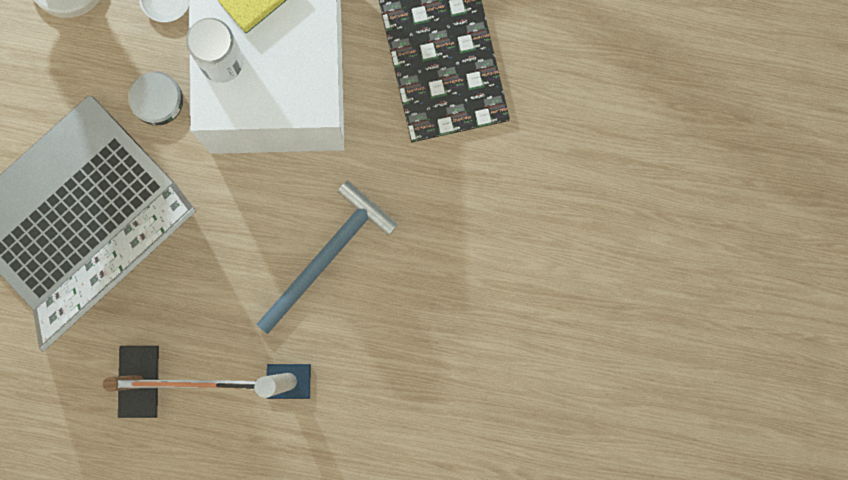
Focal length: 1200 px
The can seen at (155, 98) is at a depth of 1.94 meters.
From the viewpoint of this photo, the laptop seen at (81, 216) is 1.94 meters away.
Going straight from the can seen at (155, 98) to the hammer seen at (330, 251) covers 0.38 meters.
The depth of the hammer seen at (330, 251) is 1.94 meters.
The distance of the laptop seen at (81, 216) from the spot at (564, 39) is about 0.85 meters.
